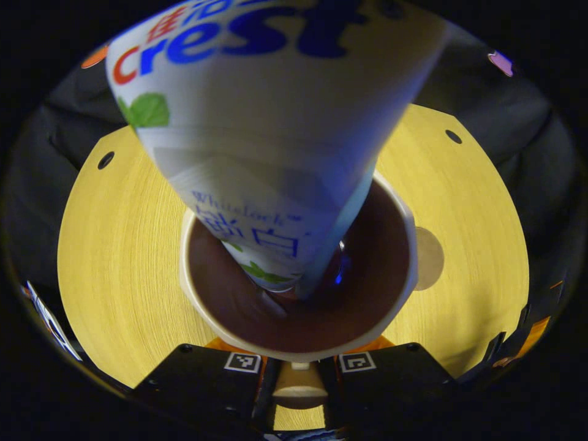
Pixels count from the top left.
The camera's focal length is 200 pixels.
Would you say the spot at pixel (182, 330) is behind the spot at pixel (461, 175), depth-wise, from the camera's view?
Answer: no
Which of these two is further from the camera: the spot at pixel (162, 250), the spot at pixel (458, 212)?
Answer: the spot at pixel (458, 212)
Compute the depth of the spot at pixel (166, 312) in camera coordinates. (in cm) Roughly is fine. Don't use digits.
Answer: twenty-eight centimetres
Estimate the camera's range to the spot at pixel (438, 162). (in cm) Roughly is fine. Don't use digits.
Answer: forty-three centimetres
